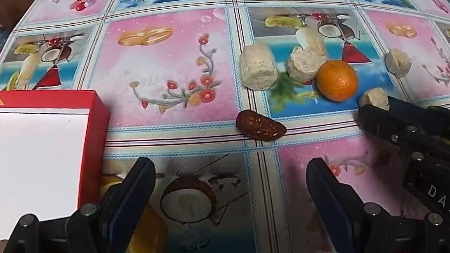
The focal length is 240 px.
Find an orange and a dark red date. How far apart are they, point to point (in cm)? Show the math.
Orange: at (336, 78), depth ≈ 15.3 cm
Dark red date: at (258, 127), depth ≈ 14.5 cm
Offset in the image plane ≈ 6.3 cm
Depth offset = 15.3 - 14.5 = 0.8 cm
Straight-line distance = sqrt(offset in the image plane^2 + depth offset^2) = sqrt(6.3^2 + 0.8^2) = 6.4 cm
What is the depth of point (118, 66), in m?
0.188
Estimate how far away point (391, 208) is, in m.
0.123
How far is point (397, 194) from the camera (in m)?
0.128
